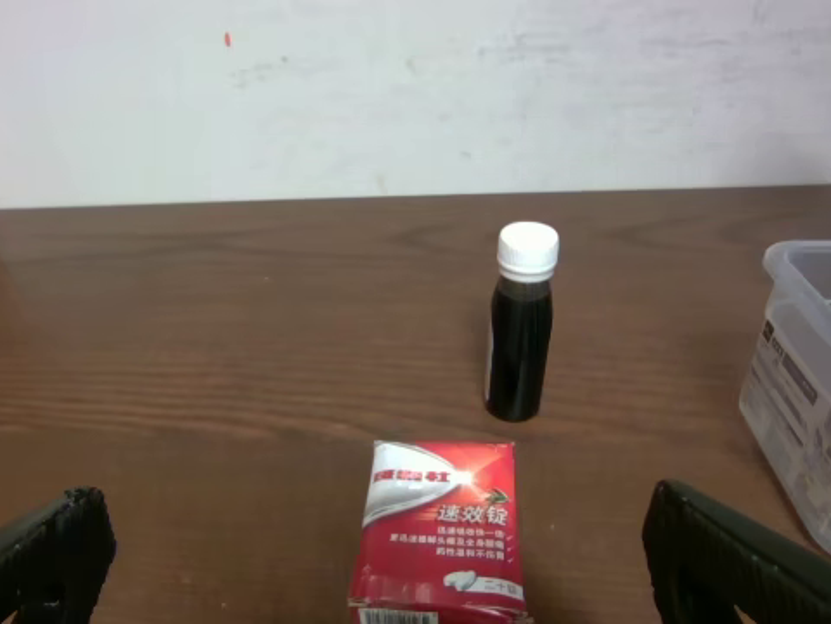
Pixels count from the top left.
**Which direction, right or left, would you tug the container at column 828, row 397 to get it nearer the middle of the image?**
left

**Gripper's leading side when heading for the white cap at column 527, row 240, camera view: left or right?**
right

